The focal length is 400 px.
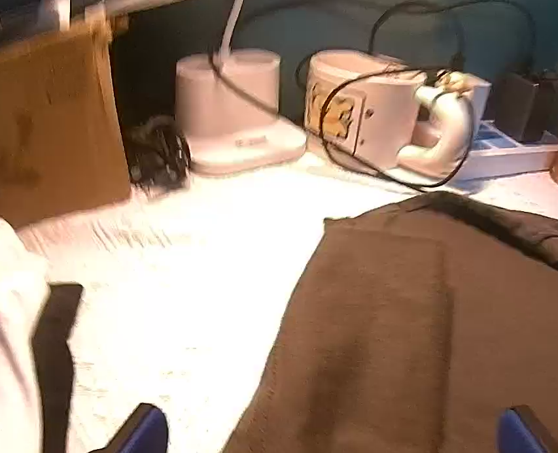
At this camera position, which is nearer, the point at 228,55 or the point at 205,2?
the point at 205,2

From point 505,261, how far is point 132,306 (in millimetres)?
220

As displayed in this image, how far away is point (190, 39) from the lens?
1.026ft

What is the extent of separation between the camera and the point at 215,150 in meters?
0.309

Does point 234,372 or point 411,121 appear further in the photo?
point 411,121

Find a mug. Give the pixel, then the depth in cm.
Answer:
(371, 106), 28.5 cm

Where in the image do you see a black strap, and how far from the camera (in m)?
(53, 361), 0.160 m

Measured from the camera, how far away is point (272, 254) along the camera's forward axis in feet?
0.749

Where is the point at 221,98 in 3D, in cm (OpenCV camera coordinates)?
(-4.7, -10.1, 30.5)

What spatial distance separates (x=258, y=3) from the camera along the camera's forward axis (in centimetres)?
31.2

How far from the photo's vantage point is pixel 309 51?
1.132 feet

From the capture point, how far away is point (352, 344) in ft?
0.508

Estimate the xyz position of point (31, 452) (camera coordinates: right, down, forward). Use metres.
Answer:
(-0.102, 0.081, 0.118)

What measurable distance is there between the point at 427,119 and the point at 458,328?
0.622ft

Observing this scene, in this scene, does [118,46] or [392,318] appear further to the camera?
[118,46]

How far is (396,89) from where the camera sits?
0.279 metres

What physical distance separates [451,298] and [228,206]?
0.150m

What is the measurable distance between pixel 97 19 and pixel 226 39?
0.457 ft

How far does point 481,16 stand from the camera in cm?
29.0
